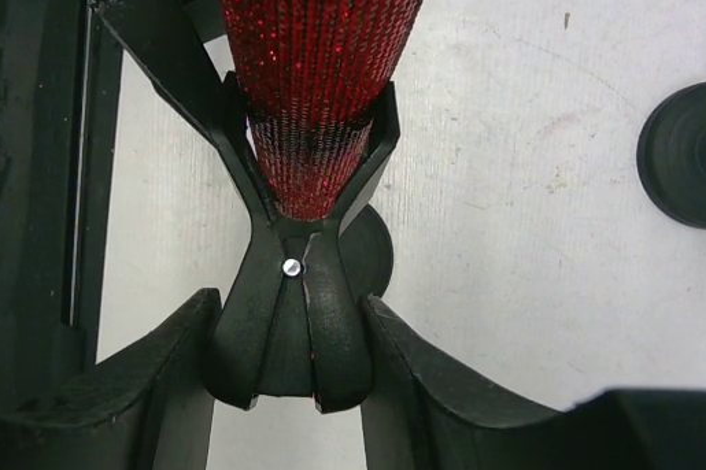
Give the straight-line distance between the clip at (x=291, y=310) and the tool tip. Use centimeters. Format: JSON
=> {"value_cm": 2}
